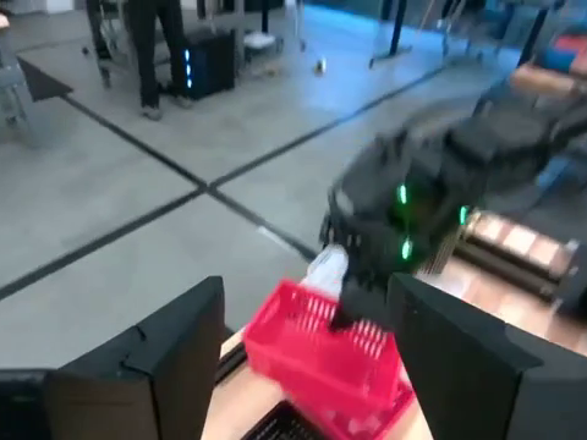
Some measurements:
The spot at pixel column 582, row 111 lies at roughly 36.4 centimetres from the camera.
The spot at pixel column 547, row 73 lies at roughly 189.8 centimetres from the camera.
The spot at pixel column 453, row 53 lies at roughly 526.3 centimetres from the camera.
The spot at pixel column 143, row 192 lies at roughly 244.7 centimetres from the camera.
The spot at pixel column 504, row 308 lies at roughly 71.9 centimetres from the camera.
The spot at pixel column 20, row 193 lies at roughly 233.7 centimetres from the camera.
